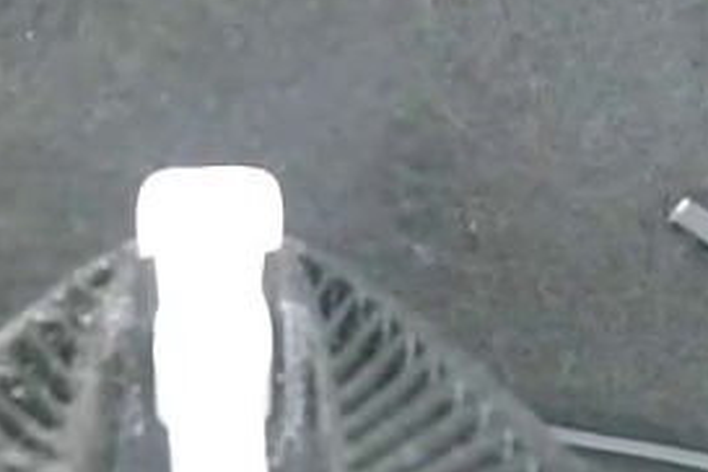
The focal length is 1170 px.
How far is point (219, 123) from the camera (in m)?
0.178
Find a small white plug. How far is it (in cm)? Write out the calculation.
Pixel: (198, 276)
Endpoints: (154, 365), (271, 365)
Apparent span = 271 − 154 = 117 px
True span ≈ 1.3 cm
Distance from the camera = focal length × true span / apparent span = 1170 × 1.3 / 117 = 13.0 cm
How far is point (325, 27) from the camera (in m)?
0.180
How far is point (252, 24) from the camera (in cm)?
17.8
